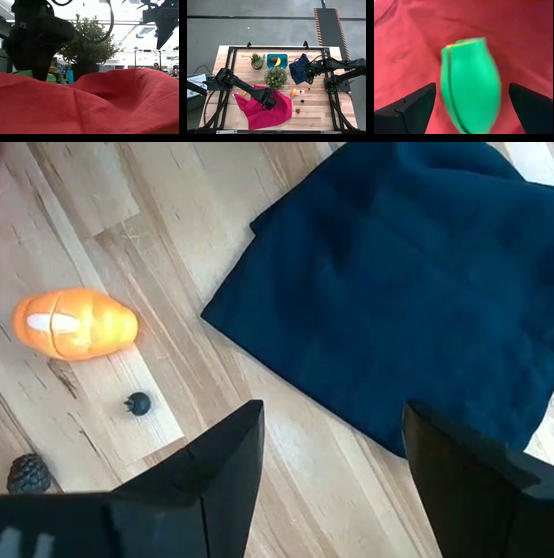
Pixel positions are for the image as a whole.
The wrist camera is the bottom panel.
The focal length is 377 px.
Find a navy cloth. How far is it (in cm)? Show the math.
Location: (433, 292)
Endpoints: (335, 411), (509, 164)
Size in pixels = √((509 − 335)² + (411 − 164)²) = 302 px
Real size ≈ 19.2 cm
Distance = focal length × real size / size in pixels = 377 × 19.2 / 302 = 24.0 cm
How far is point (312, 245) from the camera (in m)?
0.242
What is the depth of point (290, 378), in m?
0.250
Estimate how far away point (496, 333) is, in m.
0.251
